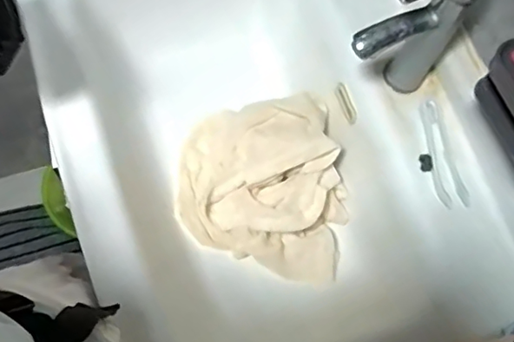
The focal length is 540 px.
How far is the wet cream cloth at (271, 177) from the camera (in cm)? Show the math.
Endpoints: (302, 93), (302, 282)
Physical span ≈ 25.3 cm
Span in pixels = 282 − 93 = 189 px
Distance = focal length × physical span / span in pixels = 540 × 25.3 / 189 = 72.3 cm
